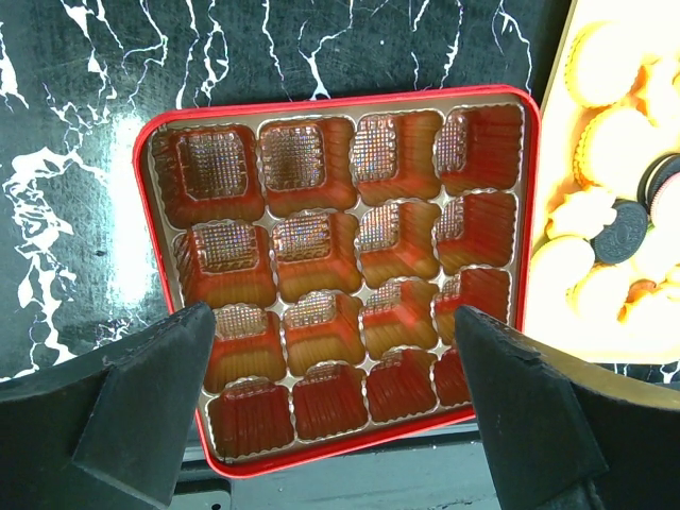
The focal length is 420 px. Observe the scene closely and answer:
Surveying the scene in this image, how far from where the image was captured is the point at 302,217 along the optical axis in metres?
0.236

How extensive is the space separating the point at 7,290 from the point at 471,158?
262mm

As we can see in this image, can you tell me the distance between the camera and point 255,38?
0.204m

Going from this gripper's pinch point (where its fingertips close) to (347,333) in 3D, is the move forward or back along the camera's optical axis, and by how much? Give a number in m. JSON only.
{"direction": "forward", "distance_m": 0.093}

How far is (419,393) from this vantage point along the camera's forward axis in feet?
0.837

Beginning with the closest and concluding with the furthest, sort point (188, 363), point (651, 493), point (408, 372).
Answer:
point (651, 493) → point (188, 363) → point (408, 372)

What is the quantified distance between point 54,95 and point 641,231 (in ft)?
1.190

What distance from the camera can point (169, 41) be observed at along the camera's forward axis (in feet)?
0.642

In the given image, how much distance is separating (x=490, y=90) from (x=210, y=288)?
0.546 ft

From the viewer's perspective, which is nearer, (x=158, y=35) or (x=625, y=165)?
(x=158, y=35)

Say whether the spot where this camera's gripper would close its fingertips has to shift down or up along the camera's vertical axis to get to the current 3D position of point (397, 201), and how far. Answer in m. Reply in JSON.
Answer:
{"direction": "up", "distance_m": 0.048}

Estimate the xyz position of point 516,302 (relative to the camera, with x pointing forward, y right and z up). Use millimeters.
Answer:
(231, 98, -24)

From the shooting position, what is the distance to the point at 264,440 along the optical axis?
23.0 cm

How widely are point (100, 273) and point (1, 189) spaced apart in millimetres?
58

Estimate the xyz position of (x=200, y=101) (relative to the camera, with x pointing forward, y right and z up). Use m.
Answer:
(0.207, -0.071, 0.079)

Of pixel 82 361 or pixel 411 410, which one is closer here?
pixel 82 361

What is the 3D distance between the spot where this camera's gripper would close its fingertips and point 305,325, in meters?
0.112

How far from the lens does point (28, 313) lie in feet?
0.715

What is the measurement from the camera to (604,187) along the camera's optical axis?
25.9 cm

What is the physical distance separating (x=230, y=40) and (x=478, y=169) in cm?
14.9

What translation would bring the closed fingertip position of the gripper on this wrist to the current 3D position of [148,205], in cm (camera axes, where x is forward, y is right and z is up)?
(1.5, -7.5, 4.0)

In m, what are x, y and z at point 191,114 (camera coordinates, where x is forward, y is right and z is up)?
(0.157, -0.057, 0.055)

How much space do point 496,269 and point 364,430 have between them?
11.7cm

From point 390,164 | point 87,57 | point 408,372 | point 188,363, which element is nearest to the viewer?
point 188,363

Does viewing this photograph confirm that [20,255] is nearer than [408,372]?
Yes

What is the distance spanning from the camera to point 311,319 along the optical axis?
25.7cm

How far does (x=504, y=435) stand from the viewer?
0.108 meters
